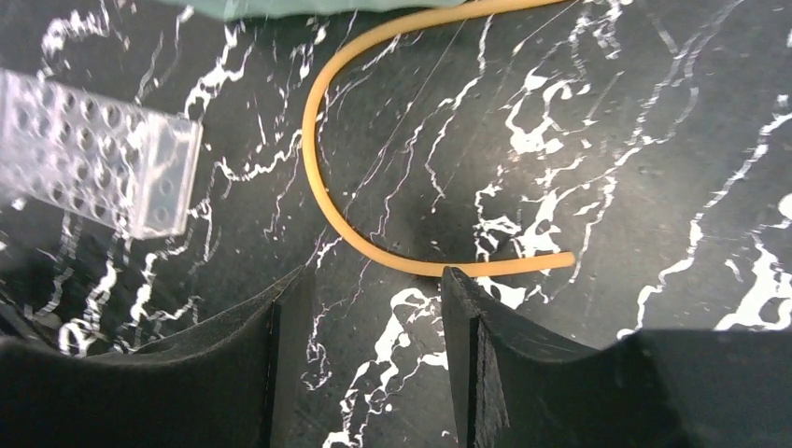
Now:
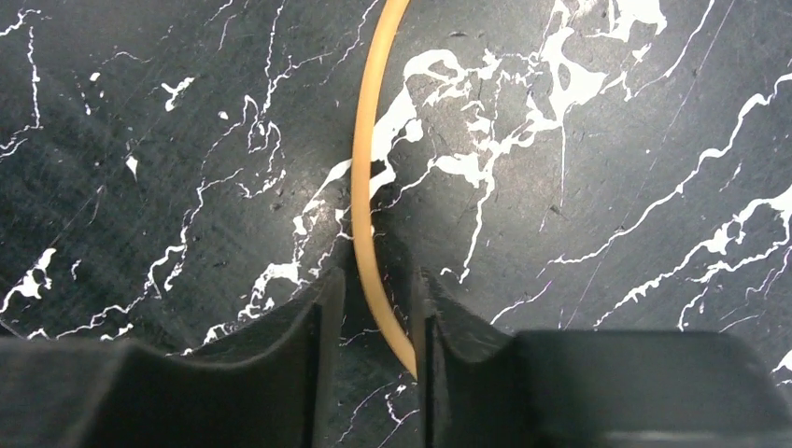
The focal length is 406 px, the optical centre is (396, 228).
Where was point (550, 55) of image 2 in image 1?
[482, 281]
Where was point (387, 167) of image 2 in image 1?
[391, 364]
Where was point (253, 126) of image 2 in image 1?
[309, 346]
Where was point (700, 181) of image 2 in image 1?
hidden
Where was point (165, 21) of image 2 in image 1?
[256, 293]
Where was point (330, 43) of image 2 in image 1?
[344, 293]
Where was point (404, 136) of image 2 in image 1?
[399, 344]
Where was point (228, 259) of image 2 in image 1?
[305, 430]
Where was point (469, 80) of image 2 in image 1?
[432, 304]
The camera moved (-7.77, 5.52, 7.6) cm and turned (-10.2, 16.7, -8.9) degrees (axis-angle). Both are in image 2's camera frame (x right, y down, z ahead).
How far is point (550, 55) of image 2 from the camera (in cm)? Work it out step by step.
In image 1: (482, 281)
Lens distortion: small
Without the rotation = (482, 281) rotated by (10.2, -16.7, 8.9) degrees = (359, 211)
Disparity in x = 359 − 550 = -191 px
Pixels from centre = 359 − 396 = -37 px
Depth = (focal length × move right − pixels from centre × move ahead) / disparity = (406 × (-7.77) − (-37) × 7.6) / (-191) = (-3154.62 − (-281.2)) / (-191) = -2873.42 / (-191) = 15.0 cm
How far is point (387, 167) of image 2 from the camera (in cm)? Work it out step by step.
In image 1: (391, 364)
Lens distortion: small
Without the rotation = (391, 364) rotated by (10.2, -16.7, 8.9) degrees = (256, 280)
Disparity in x = 256 − 387 = -131 px
Pixels from centre = 256 − 396 = -140 px
Depth = (focal length × move right − pixels from centre × move ahead) / disparity = (406 × (-7.77) − (-140) × 7.6) / (-131) = (-3154.62 − (-1064)) / (-131) = -2090.62 / (-131) = 16.0 cm
